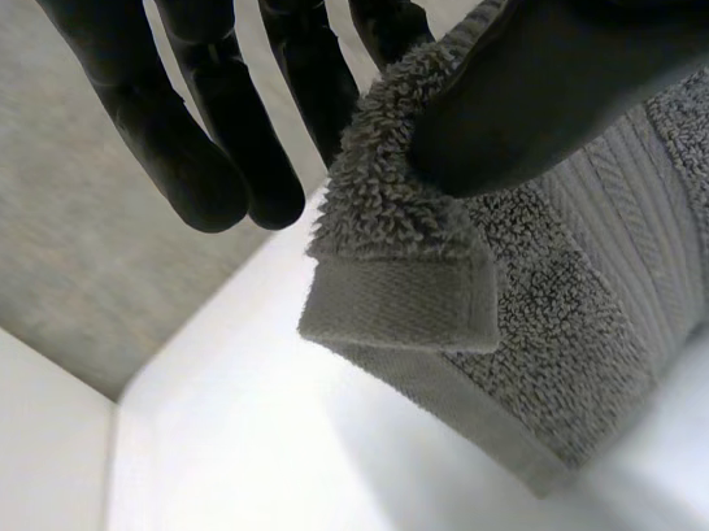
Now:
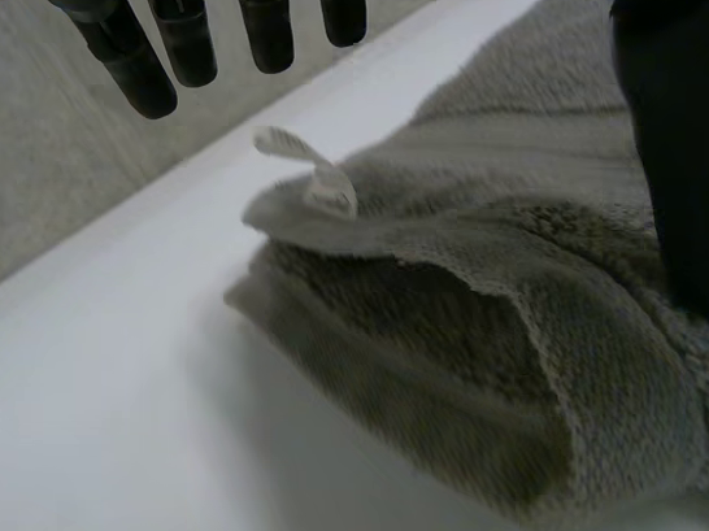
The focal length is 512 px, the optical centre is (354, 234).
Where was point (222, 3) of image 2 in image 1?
out of view
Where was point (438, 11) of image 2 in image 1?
out of view
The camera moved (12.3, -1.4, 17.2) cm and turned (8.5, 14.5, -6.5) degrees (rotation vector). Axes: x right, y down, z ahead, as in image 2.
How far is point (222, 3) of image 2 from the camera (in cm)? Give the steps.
Same point in image 1: out of view, so can't triangulate
Depth ≈ 62.3 cm
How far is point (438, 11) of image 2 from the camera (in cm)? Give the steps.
Same point in image 1: out of view, so can't triangulate
Depth ≈ 71.4 cm
